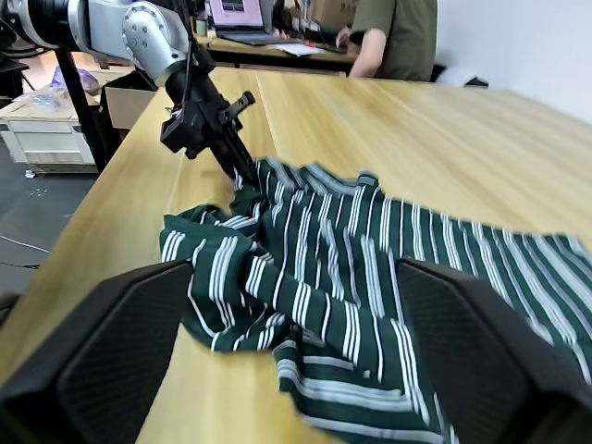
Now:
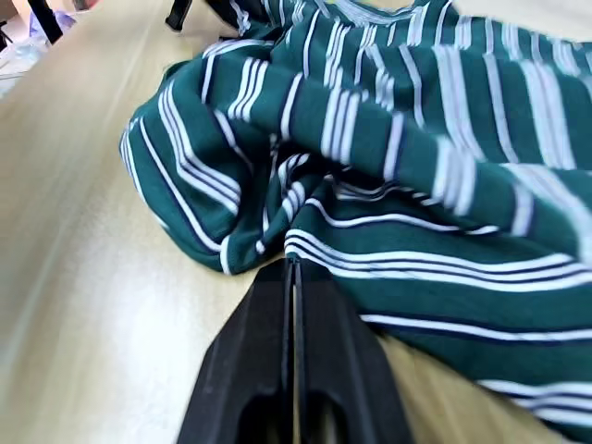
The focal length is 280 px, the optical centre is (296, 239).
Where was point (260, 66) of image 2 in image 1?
[261, 262]
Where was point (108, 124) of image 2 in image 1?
[151, 252]
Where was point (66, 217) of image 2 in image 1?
hidden
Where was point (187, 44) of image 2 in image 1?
[209, 183]
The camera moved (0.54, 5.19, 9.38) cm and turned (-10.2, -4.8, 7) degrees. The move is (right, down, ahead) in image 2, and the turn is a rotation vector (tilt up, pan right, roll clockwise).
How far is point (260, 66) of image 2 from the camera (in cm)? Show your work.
Match in image 1: (261, 262)
Lens distortion: small
With the camera's turn undone = (261, 262) rotated by (10.2, 4.8, -7) degrees = (285, 215)
Parallax in y = 215 - 66 = 149 px
Pixels from centre = 215 - 239 = -24 px
Depth = (focal length * move down - pixels from centre * move ahead) / parallax = (280 * 5.19 - (-24) * 9.38) / 149 = (1453.2 - (-225.12)) / 149 = 1678.32 / 149 = 11.3 cm
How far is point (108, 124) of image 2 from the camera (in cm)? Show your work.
Match in image 1: (151, 252)
Lens distortion: small
With the camera's turn undone = (151, 252) rotated by (10.2, 4.8, -7) degrees = (179, 218)
Parallax in y = 218 - 124 = 94 px
Pixels from centre = 218 - 239 = -21 px
Depth = (focal length * move down - pixels from centre * move ahead) / parallax = (280 * 5.19 - (-21) * 9.38) / 94 = (1453.2 - (-196.98)) / 94 = 1650.18 / 94 = 17.6 cm
